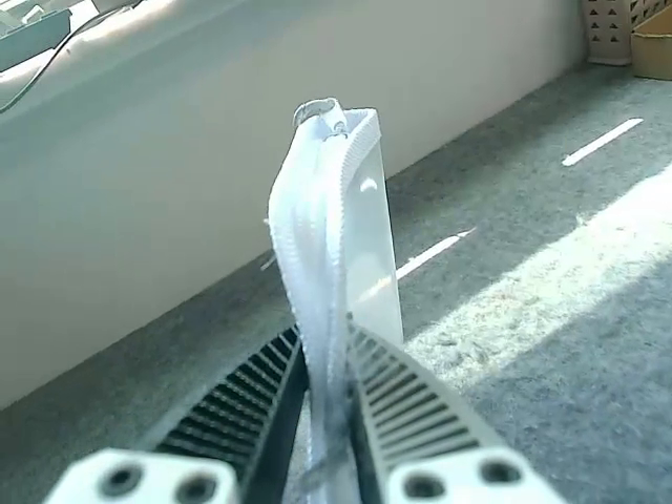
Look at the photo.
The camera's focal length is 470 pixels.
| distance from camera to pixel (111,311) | 49.5 centimeters. |
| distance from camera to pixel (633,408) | 25.4 centimeters. |
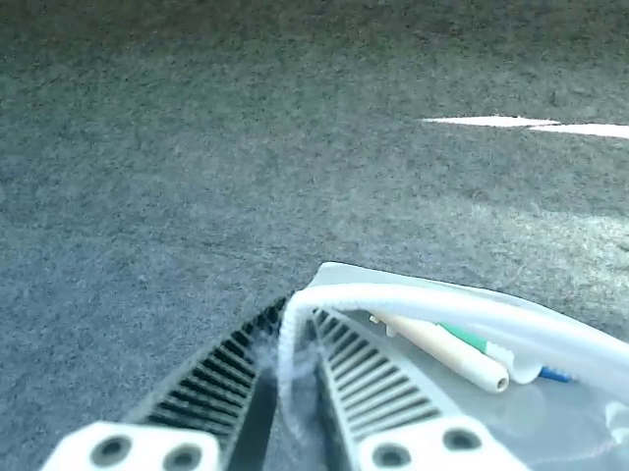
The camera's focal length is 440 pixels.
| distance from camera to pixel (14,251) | 33.1 centimeters. |
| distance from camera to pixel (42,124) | 37.3 centimeters. |
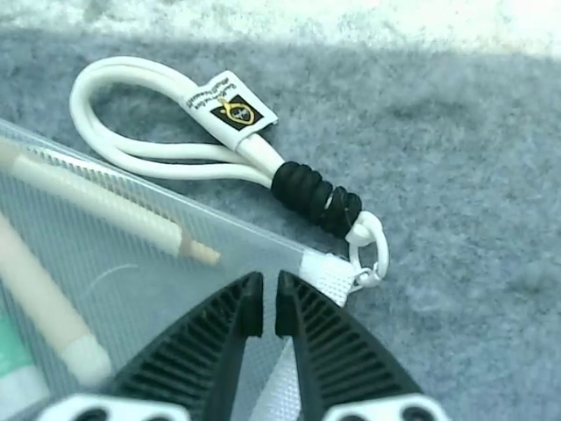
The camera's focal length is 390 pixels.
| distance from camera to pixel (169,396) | 7.8 centimeters. |
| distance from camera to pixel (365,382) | 8.0 centimeters. |
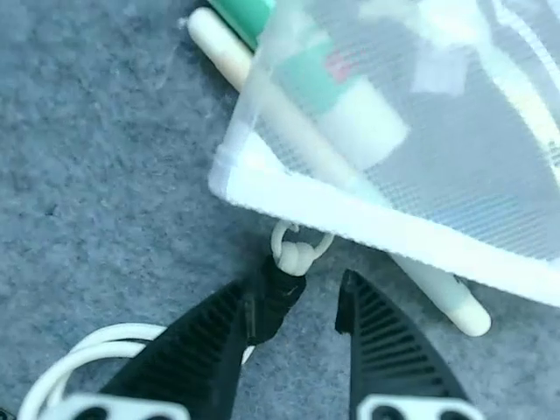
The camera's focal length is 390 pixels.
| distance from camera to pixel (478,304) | 13.8 centimeters. |
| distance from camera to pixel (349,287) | 11.8 centimeters. |
